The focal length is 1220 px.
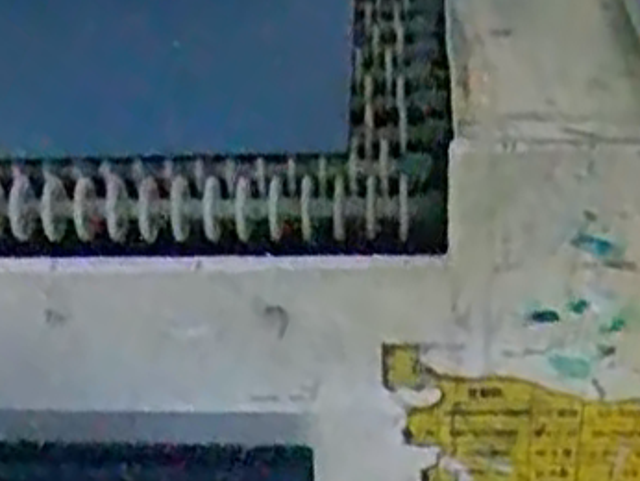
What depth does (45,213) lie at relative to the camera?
0.77m

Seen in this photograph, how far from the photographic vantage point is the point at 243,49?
1.16 m

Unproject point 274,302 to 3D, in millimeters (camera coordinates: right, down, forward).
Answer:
(-25, 34, 676)

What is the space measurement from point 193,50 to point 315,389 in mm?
580

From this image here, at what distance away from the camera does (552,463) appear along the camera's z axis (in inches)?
27.97

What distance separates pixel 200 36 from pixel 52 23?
0.581ft

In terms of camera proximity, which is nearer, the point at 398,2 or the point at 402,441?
the point at 402,441

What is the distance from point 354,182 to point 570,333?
0.18 meters

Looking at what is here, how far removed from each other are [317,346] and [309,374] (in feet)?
0.07

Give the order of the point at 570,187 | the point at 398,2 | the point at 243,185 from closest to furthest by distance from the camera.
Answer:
the point at 570,187 → the point at 243,185 → the point at 398,2

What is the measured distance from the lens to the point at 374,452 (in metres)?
0.73

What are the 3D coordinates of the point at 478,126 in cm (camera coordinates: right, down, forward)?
(8.9, -6.4, 68.1)

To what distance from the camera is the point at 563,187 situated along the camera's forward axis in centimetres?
61.4

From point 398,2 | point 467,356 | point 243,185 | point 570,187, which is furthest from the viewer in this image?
point 398,2

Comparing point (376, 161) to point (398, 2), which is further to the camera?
point (398, 2)

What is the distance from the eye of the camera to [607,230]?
62.7 centimetres

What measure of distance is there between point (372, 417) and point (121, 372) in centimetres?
14.8

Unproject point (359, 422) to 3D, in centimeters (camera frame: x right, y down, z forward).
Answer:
(2.4, 10.8, 71.8)

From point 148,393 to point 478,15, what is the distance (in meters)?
0.37

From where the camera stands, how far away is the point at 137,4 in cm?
124.0

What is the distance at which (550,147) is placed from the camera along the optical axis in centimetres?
62.7

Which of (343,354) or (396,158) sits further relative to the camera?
(396,158)

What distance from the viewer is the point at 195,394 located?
27.73 inches
